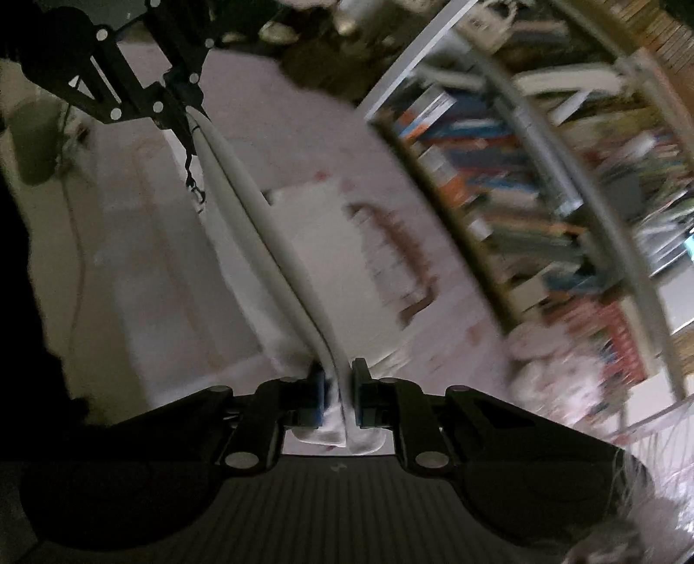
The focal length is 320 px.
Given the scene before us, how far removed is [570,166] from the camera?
18.13 inches

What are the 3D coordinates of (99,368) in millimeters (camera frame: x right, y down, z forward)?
(-180, 61, 195)

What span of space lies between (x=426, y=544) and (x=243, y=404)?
0.06 meters

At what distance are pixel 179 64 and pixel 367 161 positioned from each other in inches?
19.40

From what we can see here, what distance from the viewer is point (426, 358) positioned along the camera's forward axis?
1.346 ft

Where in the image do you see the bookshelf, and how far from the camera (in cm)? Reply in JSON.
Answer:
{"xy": [521, 195], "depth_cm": 57.8}

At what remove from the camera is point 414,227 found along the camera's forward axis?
1.828ft

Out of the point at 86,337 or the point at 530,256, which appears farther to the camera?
the point at 530,256

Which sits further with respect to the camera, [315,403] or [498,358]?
[498,358]

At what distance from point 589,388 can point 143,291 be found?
0.66 m

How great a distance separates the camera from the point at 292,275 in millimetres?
117

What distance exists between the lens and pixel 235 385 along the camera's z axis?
0.25 meters

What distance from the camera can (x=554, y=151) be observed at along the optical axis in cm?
43.6

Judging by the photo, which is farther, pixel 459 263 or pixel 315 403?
pixel 459 263

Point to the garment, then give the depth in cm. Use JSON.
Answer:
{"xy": [260, 226], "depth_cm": 11.4}

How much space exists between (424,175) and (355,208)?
264 mm

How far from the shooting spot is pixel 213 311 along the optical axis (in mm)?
275

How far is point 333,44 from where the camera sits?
2.291ft

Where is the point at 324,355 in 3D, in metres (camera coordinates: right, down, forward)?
(-0.004, 0.024, 0.117)
